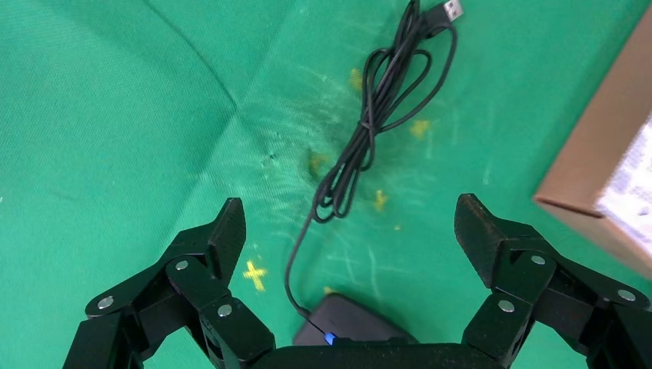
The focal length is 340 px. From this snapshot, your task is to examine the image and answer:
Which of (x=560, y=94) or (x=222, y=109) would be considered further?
(x=560, y=94)

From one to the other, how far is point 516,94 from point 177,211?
0.825 feet

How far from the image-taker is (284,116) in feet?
0.68

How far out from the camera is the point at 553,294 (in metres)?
0.10

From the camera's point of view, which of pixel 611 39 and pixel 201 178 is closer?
pixel 201 178

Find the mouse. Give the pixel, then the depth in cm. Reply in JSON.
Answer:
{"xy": [349, 330], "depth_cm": 25.2}

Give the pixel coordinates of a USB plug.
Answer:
(454, 11)

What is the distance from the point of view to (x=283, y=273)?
0.761ft

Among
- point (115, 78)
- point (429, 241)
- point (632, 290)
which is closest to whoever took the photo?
point (632, 290)

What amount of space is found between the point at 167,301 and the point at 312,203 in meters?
0.14

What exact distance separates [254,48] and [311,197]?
98mm

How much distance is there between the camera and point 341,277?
24.5cm

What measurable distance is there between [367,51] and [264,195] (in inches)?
4.43

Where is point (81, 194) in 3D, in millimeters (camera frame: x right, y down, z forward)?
(-139, 3, 188)

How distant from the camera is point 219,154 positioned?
20.3cm

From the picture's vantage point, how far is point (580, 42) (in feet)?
0.84

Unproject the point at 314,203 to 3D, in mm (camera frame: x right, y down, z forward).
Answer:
(-9, 10, 221)

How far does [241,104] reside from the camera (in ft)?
0.65

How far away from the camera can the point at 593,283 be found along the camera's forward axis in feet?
0.30
